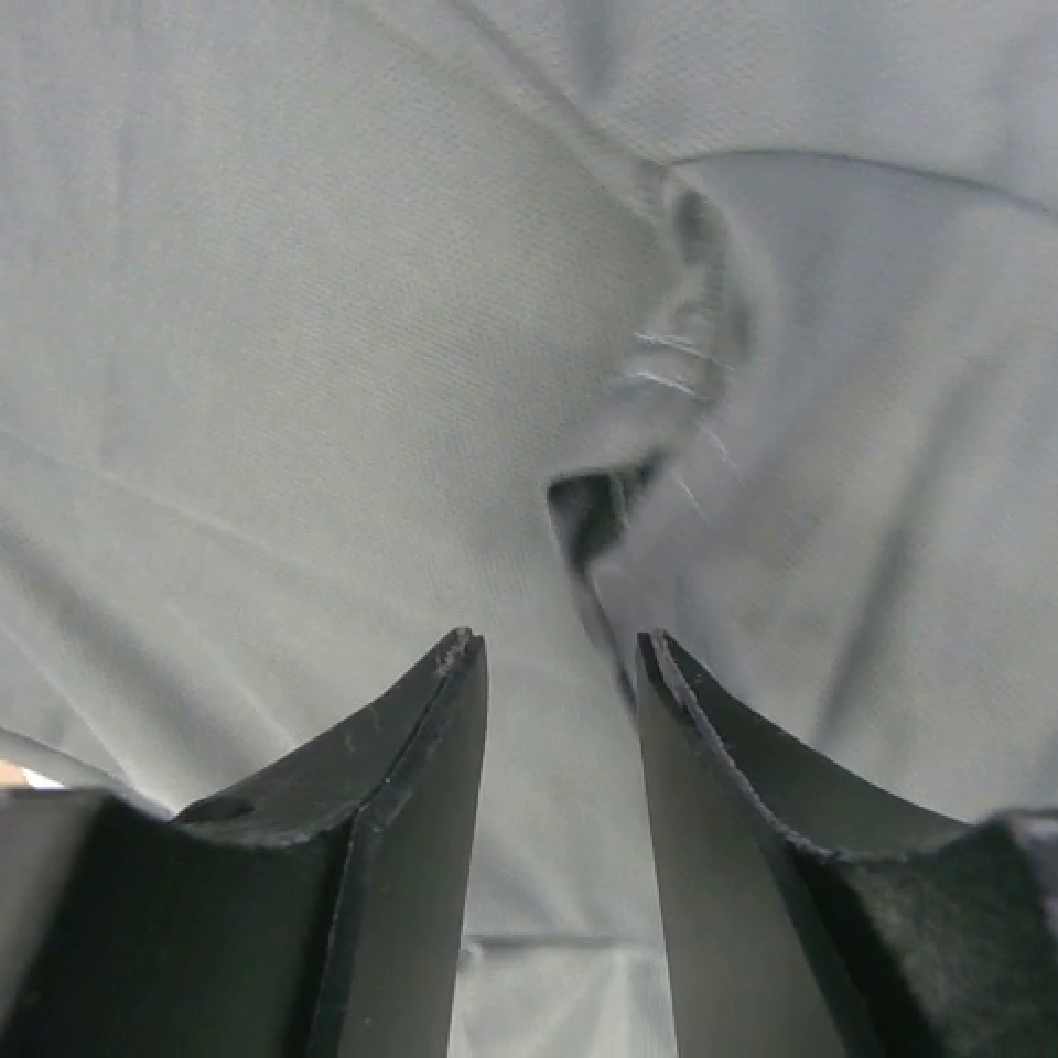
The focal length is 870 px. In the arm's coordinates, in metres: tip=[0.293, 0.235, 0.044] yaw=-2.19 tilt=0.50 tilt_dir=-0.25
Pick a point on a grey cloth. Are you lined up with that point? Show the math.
Grey cloth: at (845, 307)
Going straight down, the gripper lands at: (583, 583)
Offset right in the image ≈ 0.043 m
Offset up in the image ≈ 0.054 m
Image right, in the arm's axes = (cos(yaw), sin(yaw)) = (cos(-2.19), sin(-2.19)) = (-0.580, -0.814)
Image up, in the arm's axes = (-sin(yaw), cos(yaw)) = (0.814, -0.580)
Move = offset right × image right + offset up × image up = 0.043 × (-0.580, -0.814) + 0.054 × (0.814, -0.580) = (0.019, -0.066) m
New position = tip + move = (0.293, 0.235) + (0.019, -0.066) = (0.312, 0.169) m
Length of the move = √(0.019² + (-0.066)²) = 0.069 m
Lined up (within 0.02 m)? 0.069 ≥ 0.02, so no
